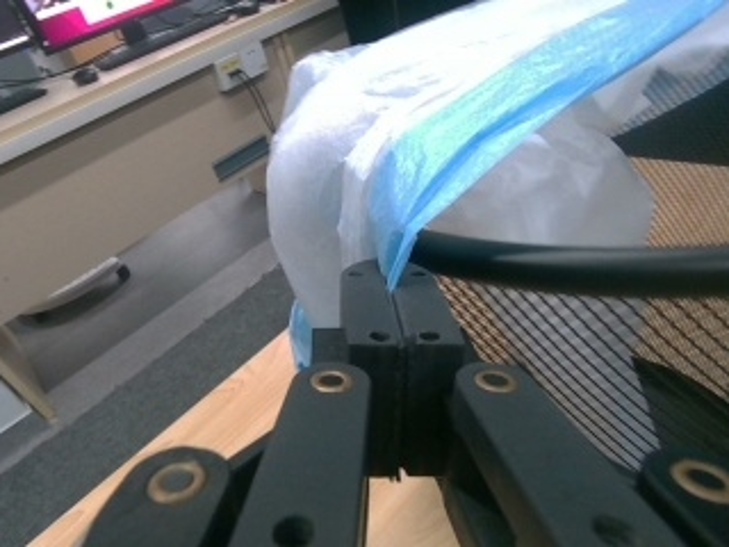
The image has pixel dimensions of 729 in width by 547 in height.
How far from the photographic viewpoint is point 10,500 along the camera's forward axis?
114.7 cm

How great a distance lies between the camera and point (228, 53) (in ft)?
4.55

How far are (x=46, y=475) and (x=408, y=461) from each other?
1.44m

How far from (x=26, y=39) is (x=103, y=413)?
108.2cm

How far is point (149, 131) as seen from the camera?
52.02 inches

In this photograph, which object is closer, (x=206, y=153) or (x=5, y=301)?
(x=5, y=301)

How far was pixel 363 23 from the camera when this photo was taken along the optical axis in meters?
1.49

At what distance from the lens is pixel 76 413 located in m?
1.33

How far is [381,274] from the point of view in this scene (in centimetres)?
11.2

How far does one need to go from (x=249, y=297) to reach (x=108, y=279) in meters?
0.67

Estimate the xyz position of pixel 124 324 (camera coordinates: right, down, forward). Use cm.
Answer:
(-81.6, 17.3, 162.2)

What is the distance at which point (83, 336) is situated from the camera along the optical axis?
5.322ft

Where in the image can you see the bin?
(643, 331)

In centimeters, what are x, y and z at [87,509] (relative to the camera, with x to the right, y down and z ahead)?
(-22.6, 19.2, 38.6)

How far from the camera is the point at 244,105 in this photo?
4.930 ft

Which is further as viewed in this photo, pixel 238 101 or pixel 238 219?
pixel 238 219

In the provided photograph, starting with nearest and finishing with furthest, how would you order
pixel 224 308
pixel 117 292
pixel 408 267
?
1. pixel 408 267
2. pixel 224 308
3. pixel 117 292

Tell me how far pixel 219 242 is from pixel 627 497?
1.95m

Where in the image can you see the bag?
(486, 126)
